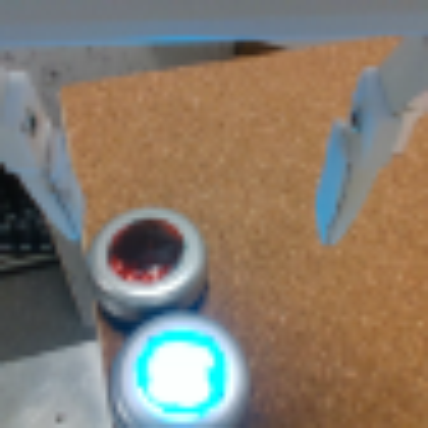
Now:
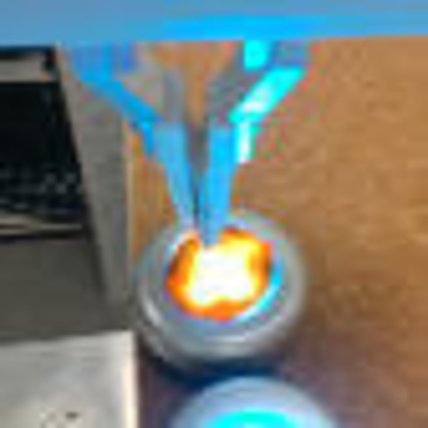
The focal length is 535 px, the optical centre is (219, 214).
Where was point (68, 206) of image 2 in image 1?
[31, 240]
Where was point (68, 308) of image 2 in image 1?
[45, 337]
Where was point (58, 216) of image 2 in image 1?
[23, 250]
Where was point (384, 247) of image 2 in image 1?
[268, 223]
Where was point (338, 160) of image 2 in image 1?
[233, 166]
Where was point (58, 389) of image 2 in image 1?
[46, 397]
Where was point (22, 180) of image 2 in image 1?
out of view
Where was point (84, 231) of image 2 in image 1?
[51, 262]
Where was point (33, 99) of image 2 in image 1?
out of view
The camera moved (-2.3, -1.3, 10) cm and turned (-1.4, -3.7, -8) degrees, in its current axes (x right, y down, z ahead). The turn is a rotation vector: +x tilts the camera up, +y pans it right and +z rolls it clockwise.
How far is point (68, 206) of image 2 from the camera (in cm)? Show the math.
Match in image 1: (31, 240)
Lens distortion: small
Without the rotation = (31, 240) rotated by (1.4, 3.7, 8) degrees = (68, 203)
Parallax in y = 203 - 206 = -3 px, too small to triangulate
Depth ~ 164.0 cm
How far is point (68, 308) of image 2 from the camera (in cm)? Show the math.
Match in image 1: (45, 337)
Lens distortion: small
Without the rotation = (45, 337) rotated by (1.4, 3.7, 8) degrees = (69, 299)
Parallax in y = 299 - 308 = -9 px, too small to triangulate
Depth ~ 156.9 cm
